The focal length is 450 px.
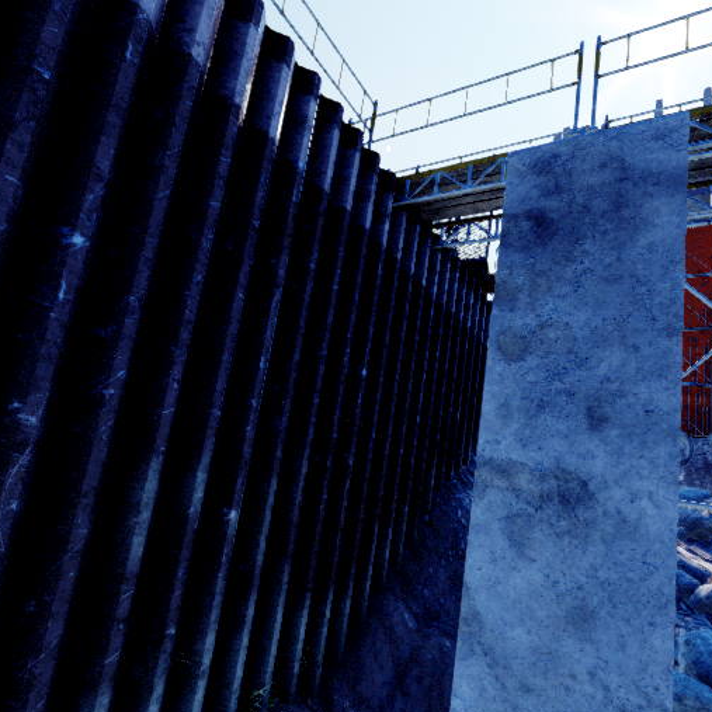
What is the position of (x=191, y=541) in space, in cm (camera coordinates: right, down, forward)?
(-153, 173, 415)

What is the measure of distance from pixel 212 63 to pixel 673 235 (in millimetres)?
4660

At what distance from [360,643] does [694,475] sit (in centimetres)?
2089

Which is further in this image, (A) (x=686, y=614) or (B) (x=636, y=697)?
(A) (x=686, y=614)

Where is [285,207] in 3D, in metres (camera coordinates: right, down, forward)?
(-0.79, -1.69, 5.29)

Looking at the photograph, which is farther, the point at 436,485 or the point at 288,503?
the point at 436,485

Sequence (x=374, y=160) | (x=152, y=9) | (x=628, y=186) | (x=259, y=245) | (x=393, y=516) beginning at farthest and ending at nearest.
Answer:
(x=393, y=516) > (x=374, y=160) > (x=259, y=245) > (x=152, y=9) > (x=628, y=186)

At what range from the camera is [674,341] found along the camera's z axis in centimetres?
136

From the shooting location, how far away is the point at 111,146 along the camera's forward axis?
3.63 meters

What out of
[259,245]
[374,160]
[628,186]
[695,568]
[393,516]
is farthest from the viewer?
[695,568]

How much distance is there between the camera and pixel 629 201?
1.55 metres

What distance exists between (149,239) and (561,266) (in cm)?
339

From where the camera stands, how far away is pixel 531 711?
1287mm

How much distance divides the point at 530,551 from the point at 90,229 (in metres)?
3.63

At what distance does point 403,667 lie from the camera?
6216 millimetres

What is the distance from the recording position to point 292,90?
18.2 ft

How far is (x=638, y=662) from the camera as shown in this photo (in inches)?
46.7

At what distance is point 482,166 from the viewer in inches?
267

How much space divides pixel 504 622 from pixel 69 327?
3426mm

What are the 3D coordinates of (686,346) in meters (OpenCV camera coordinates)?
(23.23, -0.65, 30.84)

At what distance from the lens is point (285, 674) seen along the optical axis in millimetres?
5281

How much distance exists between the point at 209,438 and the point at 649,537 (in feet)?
12.6

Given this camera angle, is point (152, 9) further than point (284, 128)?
No
